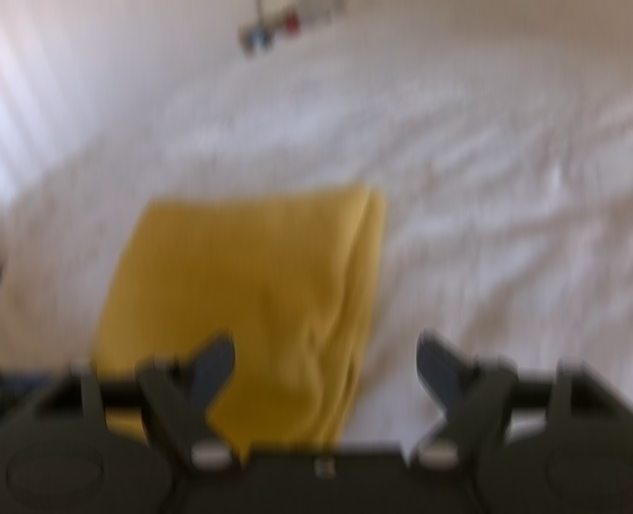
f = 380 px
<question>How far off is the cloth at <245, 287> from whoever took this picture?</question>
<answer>22.2 cm</answer>
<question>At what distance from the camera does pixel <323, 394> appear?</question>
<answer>16.7 cm</answer>
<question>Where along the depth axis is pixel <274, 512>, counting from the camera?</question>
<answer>4.5 cm</answer>
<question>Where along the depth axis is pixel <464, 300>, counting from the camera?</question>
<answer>19.7 cm</answer>
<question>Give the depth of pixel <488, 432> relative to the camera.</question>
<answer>6.3 cm</answer>
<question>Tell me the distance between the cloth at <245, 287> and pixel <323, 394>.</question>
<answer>8.4 cm</answer>
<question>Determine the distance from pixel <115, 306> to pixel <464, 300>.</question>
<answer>23.9 cm</answer>
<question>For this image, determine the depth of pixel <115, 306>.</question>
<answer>25.6 cm</answer>
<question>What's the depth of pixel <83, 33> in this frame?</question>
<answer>111.6 cm</answer>
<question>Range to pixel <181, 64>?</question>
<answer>144.6 cm</answer>
